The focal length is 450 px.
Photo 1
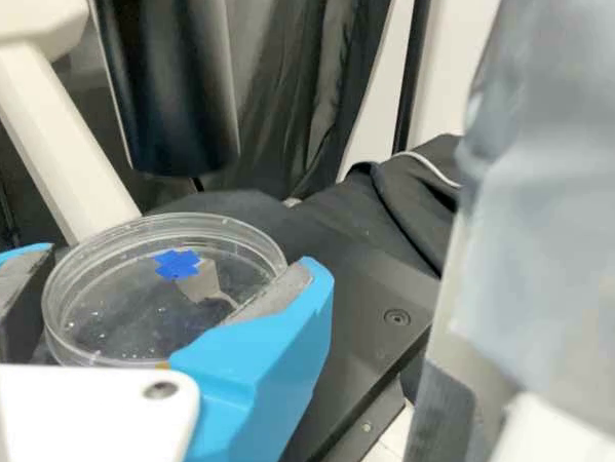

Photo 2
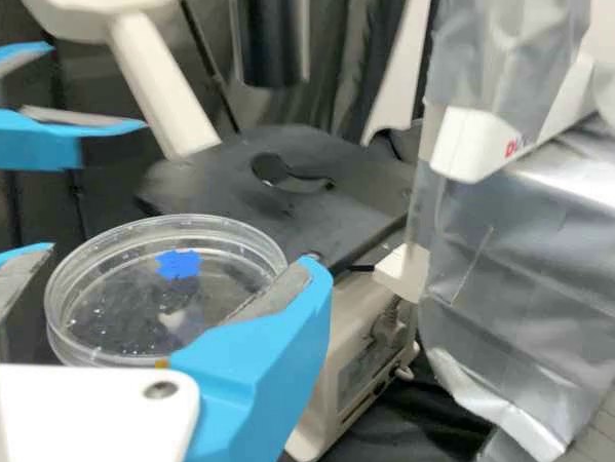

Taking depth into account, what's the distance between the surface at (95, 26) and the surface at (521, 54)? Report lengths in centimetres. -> ~39.3 centimeters
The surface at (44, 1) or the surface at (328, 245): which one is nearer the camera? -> The surface at (328, 245)
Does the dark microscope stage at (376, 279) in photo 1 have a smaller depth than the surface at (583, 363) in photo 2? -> No
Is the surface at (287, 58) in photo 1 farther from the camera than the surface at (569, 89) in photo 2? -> Yes
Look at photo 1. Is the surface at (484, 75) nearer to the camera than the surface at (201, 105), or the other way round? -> The surface at (484, 75)
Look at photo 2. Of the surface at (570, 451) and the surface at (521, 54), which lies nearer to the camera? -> The surface at (521, 54)
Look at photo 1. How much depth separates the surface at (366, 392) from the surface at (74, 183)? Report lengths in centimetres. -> ~10.7 centimeters
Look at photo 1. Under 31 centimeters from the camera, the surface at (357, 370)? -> Yes
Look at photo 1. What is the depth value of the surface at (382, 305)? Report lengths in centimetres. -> ~22.9 centimeters
